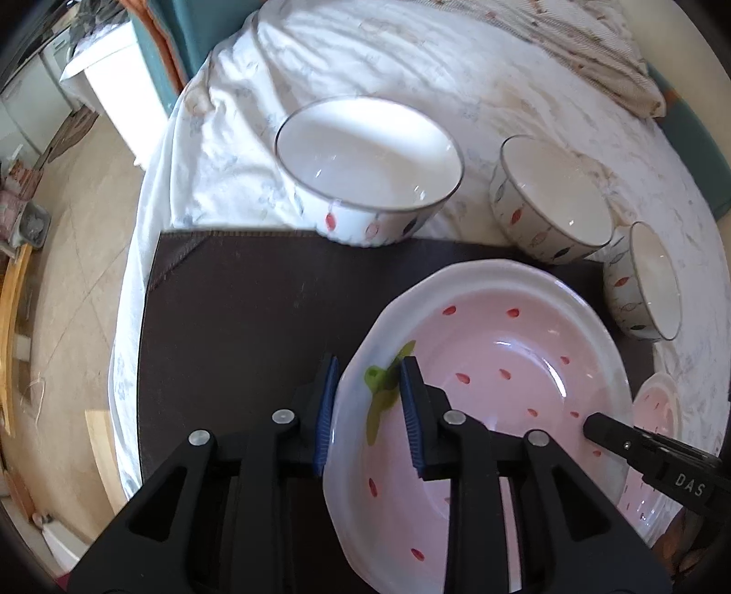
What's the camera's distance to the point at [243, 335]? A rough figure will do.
Approx. 16 centimeters
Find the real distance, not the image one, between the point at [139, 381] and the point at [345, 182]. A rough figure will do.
Approx. 21 centimeters
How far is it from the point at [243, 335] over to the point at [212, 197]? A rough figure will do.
Approx. 11 centimeters
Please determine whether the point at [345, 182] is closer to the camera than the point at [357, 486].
No
